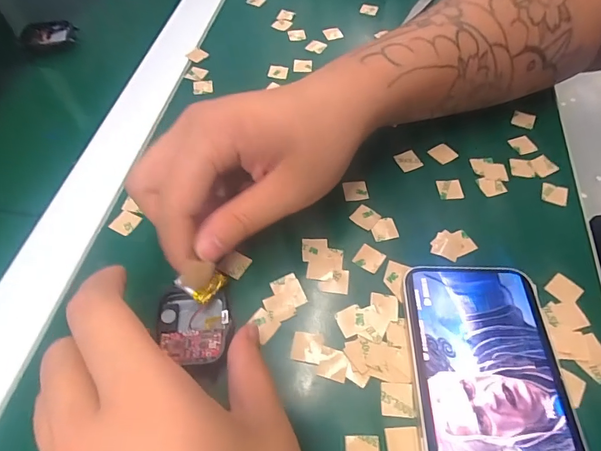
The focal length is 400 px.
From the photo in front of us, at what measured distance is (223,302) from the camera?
0.219 metres

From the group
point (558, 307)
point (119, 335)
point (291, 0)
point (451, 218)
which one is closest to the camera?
point (119, 335)

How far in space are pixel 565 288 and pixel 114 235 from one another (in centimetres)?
26.6

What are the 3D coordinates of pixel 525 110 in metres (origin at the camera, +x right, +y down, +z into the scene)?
(0.170, -0.087, 0.304)

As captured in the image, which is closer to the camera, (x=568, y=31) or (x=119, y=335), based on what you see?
(x=119, y=335)

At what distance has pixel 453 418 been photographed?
0.599 feet

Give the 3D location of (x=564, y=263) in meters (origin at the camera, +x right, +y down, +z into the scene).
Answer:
(0.154, 0.022, 0.235)

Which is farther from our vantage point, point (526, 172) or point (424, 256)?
point (526, 172)

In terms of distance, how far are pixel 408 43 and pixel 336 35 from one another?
0.157m

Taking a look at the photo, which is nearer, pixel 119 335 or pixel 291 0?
pixel 119 335

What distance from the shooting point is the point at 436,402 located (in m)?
0.186

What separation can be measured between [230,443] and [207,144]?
11.9 cm

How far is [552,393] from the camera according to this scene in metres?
0.188

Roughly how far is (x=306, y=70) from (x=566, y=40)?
0.185 m

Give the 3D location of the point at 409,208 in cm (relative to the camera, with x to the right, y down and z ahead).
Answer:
(7.0, -1.1, 25.6)

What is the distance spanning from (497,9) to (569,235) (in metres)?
0.147

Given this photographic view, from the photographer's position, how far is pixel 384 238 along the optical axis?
0.244 m

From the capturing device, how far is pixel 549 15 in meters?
0.256

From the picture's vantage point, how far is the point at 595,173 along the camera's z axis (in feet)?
4.268

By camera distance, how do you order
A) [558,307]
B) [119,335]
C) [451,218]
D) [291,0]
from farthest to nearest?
[291,0] → [451,218] → [558,307] → [119,335]

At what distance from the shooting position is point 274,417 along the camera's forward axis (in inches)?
6.16

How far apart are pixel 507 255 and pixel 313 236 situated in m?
0.116

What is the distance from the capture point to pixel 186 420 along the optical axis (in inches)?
5.11
